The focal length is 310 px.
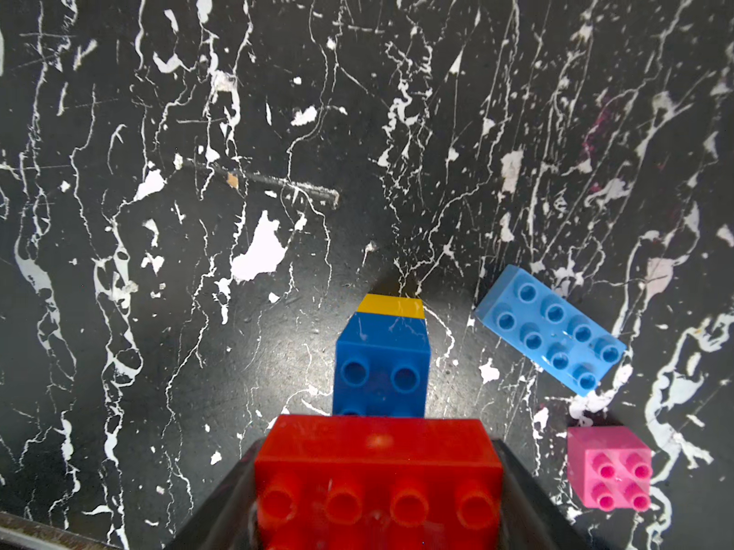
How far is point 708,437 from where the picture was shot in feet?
0.52

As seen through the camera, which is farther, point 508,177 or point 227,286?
point 227,286

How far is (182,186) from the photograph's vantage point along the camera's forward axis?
0.603 ft

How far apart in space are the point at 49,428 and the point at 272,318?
0.588 feet

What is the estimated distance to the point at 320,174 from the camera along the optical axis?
172 mm

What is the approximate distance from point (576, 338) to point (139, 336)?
25.0cm

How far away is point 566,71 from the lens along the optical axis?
0.485ft

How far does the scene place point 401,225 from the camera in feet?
0.55

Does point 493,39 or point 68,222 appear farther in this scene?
point 68,222

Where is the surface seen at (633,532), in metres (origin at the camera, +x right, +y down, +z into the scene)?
(0.159, 0.143, 0.172)

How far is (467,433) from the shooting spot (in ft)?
0.28

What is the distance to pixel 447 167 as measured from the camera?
0.530 feet

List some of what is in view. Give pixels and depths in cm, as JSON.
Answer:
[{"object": "pink square brick", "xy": [609, 464], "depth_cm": 14.7}, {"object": "small yellow brick", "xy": [390, 305], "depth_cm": 15.4}, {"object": "long light blue brick", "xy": [550, 333], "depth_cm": 14.7}, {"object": "darker blue square brick", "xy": [380, 361], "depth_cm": 10.4}, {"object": "chunky red studded plastic brick", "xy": [378, 448], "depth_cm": 8.1}]

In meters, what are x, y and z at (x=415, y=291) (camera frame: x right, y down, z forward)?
(0.028, 0.009, 0.173)

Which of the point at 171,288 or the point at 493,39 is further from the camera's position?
the point at 171,288

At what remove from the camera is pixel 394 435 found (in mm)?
85

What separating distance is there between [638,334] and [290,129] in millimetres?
216

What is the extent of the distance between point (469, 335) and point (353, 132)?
0.12m
